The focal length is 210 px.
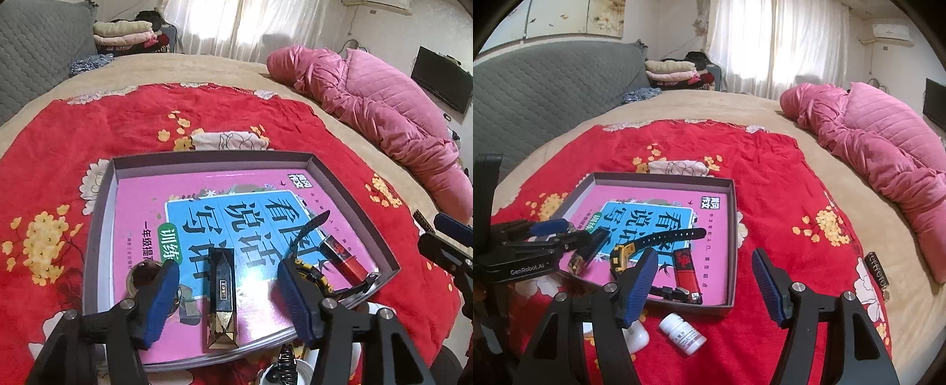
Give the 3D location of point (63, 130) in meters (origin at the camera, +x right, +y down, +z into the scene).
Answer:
(-0.341, -0.132, 0.288)

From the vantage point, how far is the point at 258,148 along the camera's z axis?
1.160ft

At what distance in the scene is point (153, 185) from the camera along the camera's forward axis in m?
0.235

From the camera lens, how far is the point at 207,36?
202.9 cm

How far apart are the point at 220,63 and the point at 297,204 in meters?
1.236

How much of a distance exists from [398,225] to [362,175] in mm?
137

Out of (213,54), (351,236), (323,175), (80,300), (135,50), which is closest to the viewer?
(80,300)

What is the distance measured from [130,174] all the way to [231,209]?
0.442 ft

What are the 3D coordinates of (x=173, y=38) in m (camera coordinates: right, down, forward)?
(-0.734, -1.873, 1.890)

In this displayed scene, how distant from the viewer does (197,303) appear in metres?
0.146

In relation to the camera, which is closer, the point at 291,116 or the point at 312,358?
the point at 312,358

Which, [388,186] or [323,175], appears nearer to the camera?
[323,175]

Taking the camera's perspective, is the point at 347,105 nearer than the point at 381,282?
No

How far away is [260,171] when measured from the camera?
297 millimetres

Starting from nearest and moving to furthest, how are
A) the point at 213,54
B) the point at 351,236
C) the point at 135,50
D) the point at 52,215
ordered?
the point at 52,215 → the point at 351,236 → the point at 135,50 → the point at 213,54

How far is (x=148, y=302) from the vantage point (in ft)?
0.236

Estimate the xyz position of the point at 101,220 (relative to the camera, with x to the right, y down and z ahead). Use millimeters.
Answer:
(-129, 24, 164)

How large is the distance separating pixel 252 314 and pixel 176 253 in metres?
0.087

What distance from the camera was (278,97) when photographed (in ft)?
1.849

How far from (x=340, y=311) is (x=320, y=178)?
0.869 feet

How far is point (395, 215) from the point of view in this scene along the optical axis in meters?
0.305

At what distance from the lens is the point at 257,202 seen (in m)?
0.248

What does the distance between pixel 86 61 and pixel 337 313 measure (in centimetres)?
148.1
